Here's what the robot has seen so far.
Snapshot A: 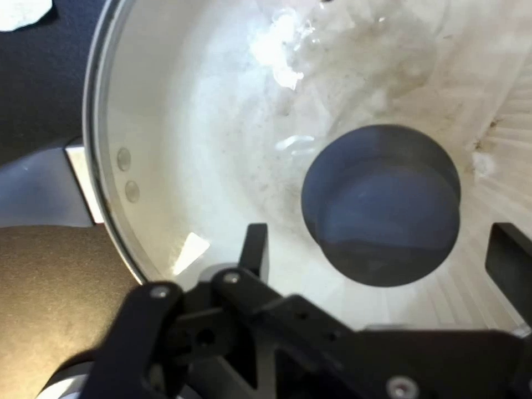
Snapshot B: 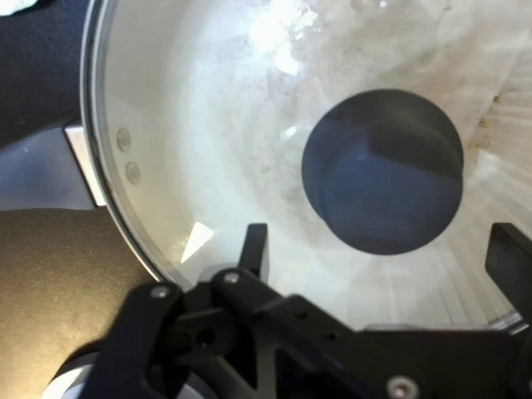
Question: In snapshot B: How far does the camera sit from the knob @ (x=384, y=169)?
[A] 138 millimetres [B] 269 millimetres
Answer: A

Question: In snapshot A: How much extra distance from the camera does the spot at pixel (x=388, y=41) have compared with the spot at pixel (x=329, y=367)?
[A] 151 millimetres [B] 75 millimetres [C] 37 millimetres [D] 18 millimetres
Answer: A

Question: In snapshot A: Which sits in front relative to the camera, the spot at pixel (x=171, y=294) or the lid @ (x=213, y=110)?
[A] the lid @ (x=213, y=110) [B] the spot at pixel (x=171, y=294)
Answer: B

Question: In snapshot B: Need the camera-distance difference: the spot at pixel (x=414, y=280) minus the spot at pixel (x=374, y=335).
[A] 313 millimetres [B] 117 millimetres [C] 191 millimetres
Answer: C

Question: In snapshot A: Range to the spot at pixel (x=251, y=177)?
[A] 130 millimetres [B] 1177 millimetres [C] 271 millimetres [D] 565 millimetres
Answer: C

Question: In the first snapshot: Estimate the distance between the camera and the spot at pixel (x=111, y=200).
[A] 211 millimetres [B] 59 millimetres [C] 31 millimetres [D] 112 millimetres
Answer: A

